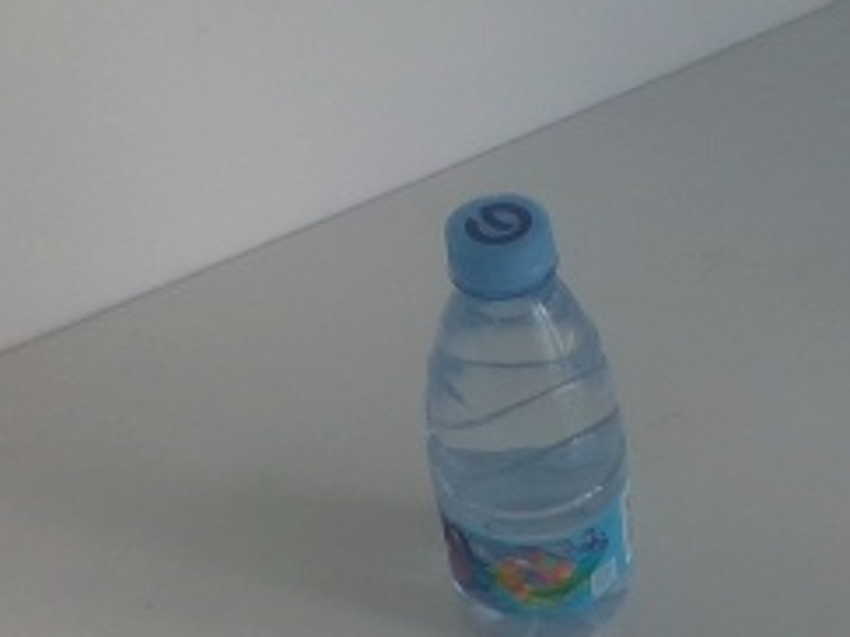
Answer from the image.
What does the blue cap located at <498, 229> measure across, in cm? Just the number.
2.9
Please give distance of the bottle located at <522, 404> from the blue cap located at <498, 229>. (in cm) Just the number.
5.5
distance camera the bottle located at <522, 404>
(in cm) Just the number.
47.4
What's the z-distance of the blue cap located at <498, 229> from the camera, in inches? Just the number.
17.6
